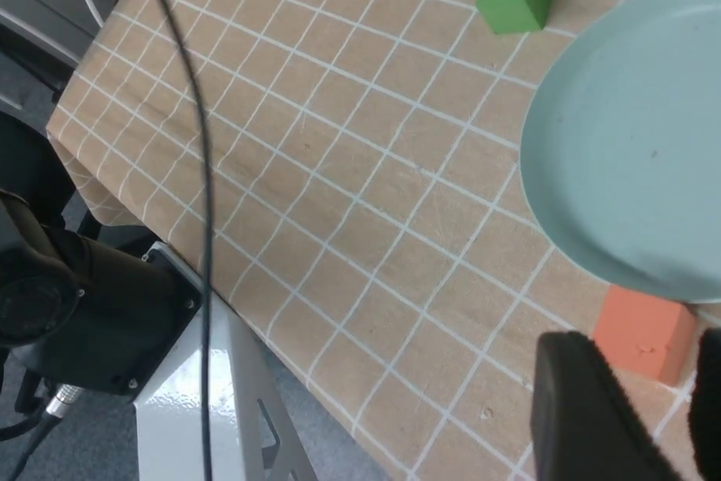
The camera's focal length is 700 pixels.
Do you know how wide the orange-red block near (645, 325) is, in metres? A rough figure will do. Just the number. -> 0.04
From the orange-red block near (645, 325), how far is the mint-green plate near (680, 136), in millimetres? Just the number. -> 116
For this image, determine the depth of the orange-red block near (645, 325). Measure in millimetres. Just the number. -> 326
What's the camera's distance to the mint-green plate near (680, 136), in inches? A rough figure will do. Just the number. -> 15
